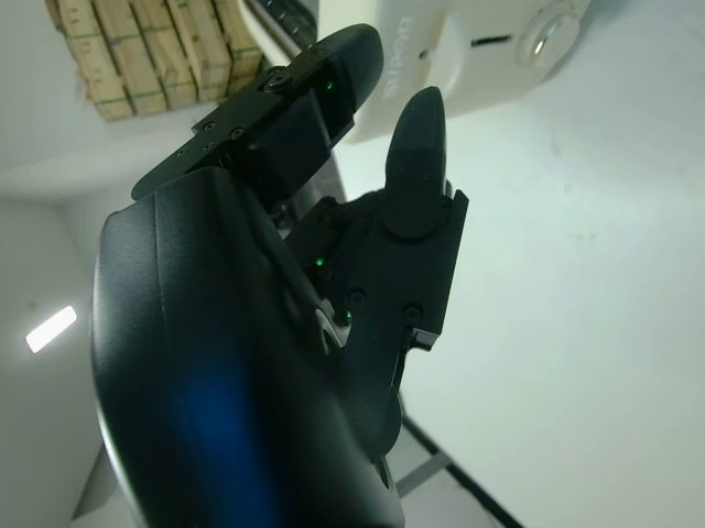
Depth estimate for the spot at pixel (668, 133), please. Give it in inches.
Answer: Approx. 7.1 in.
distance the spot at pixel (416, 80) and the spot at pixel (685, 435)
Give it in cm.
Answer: Approx. 30.8 cm.
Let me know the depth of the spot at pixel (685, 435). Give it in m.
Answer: Approx. 0.225 m.
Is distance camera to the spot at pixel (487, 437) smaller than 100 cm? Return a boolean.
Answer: True
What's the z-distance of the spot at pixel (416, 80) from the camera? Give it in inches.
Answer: Approx. 6.4 in.
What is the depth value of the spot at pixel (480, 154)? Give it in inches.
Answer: Approx. 11.6 in.
